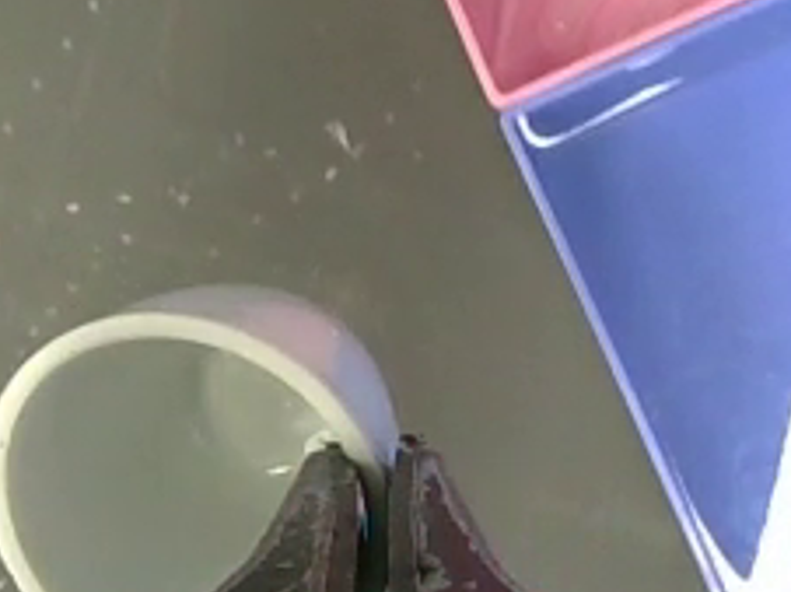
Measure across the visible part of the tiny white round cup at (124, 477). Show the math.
Actual span ≈ 4.5 cm
Edges: (3, 560), (346, 329)
Span in pixels = √((346 - 3)² + (560 - 329)²) = 414 px
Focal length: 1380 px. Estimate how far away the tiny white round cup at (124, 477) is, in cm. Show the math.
Distance = focal length × actual span / span in pixels = 1380 × 4.5 / 414 = 15.0 cm
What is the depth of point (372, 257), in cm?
38.6
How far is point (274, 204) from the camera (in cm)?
39.0
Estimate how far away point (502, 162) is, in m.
0.38
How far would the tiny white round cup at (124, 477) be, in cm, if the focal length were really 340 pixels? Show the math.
Distance = focal length × actual span / span in pixels = 340 × 4.5 / 414 = 3.7 cm
